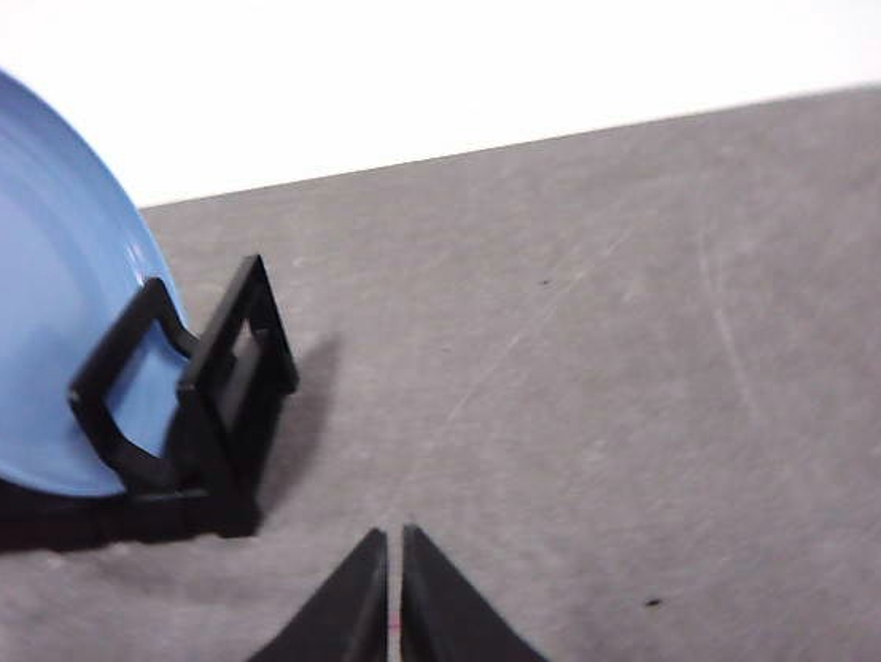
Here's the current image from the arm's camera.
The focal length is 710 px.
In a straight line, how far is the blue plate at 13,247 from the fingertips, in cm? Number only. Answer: 28.4
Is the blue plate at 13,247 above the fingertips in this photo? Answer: yes
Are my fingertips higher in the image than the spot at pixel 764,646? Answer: yes
